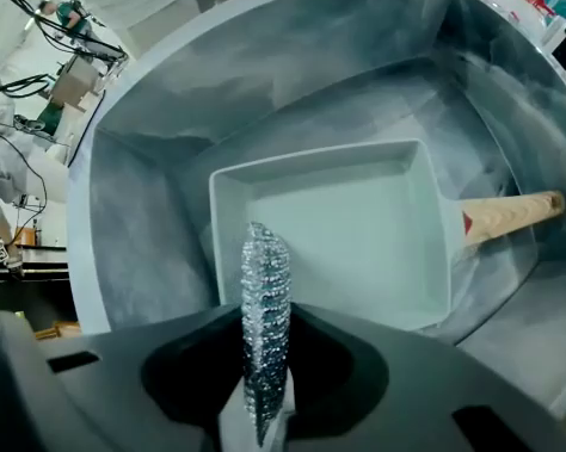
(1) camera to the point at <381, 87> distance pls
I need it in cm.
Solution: around 17.6 cm
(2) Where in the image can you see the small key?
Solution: I can't spot any small key.
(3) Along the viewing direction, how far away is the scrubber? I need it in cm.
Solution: around 7.3 cm
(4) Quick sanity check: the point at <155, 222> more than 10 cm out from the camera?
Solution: yes
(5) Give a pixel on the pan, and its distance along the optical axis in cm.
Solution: <348, 227>, 17.2 cm
